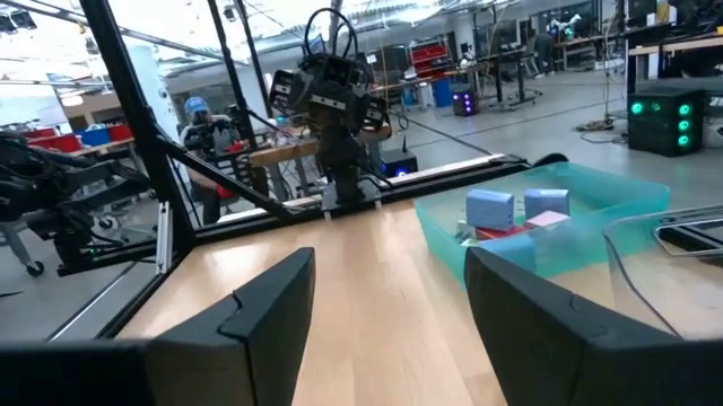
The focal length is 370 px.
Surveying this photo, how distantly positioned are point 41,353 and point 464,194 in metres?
0.545

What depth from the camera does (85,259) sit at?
0.772 meters

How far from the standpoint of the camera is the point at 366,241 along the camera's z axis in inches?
23.76

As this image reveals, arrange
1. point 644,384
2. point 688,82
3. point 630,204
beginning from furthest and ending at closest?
point 688,82 → point 630,204 → point 644,384

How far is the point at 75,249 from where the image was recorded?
766 millimetres

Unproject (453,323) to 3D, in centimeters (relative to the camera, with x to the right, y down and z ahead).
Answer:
(9.4, 12.4, 36.8)

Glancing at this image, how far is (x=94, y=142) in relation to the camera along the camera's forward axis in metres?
4.346

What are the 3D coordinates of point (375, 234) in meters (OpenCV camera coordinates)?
(0.027, 0.058, 0.625)

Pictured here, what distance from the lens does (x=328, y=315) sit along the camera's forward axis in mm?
428

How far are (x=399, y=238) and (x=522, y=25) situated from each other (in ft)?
18.785

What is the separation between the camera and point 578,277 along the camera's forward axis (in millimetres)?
394

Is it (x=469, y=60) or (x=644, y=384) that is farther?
(x=469, y=60)

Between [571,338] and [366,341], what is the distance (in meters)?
0.332

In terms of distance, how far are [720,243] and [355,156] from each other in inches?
21.10

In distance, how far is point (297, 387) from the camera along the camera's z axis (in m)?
0.329

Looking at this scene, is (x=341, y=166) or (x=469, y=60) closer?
(x=341, y=166)

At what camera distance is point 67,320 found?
2.412 meters
